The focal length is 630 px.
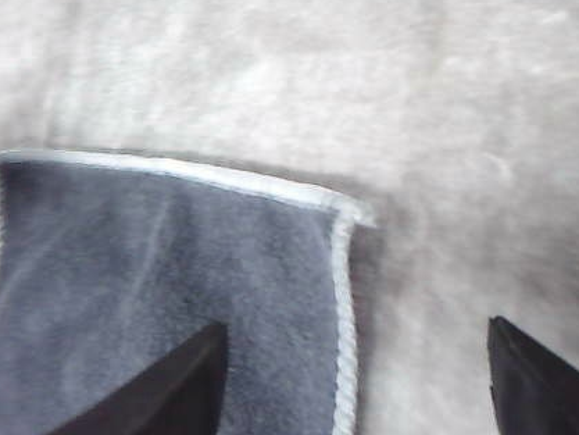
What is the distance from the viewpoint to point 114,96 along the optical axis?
0.890 ft

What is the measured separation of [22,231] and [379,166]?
206 mm

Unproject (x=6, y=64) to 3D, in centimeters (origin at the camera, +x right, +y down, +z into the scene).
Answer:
(-15.4, -8.4, 36.1)

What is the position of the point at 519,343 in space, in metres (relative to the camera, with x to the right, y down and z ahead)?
(0.041, 0.022, 0.109)

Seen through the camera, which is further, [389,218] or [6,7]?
[6,7]

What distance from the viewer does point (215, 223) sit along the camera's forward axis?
209 millimetres

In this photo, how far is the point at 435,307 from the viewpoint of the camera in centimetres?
14.7

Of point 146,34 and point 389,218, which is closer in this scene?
point 389,218

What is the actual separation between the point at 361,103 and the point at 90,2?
18.1cm

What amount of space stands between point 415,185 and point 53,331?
0.186 meters

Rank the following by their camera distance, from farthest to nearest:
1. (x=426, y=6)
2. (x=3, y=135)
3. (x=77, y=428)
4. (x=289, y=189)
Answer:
(x=3, y=135), (x=289, y=189), (x=426, y=6), (x=77, y=428)

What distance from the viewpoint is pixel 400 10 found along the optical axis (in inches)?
6.44

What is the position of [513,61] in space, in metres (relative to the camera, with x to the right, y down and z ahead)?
(0.051, -0.036, 0.138)

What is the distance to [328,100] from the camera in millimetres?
180

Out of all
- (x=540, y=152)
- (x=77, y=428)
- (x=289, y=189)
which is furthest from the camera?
(x=289, y=189)

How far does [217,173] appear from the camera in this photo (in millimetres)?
212

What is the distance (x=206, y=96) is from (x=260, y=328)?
0.086 m

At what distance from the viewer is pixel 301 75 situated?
189mm

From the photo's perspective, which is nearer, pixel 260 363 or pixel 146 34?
pixel 260 363

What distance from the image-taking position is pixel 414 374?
149 mm

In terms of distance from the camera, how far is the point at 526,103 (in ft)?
0.443

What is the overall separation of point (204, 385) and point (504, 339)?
0.053 meters

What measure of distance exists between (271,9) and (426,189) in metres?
0.089
